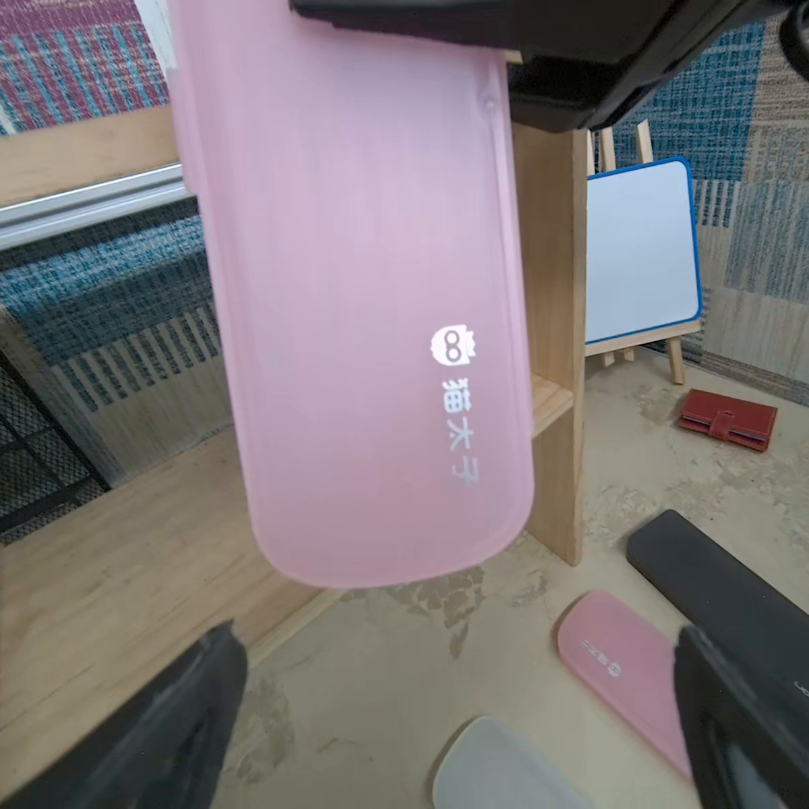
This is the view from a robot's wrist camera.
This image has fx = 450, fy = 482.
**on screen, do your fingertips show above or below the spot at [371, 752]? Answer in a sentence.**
The fingertips appear above the spot at [371, 752] in the photo.

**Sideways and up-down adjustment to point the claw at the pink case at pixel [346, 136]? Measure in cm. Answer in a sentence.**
Along its own axes, the gripper should go toward the pink case at pixel [346, 136] by 2.7 cm left and 9.0 cm up.

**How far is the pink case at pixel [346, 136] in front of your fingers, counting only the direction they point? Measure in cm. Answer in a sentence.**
The along-axis distance from the fingertips to the pink case at pixel [346, 136] works out to 5.5 cm.

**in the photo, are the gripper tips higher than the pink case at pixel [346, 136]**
No.

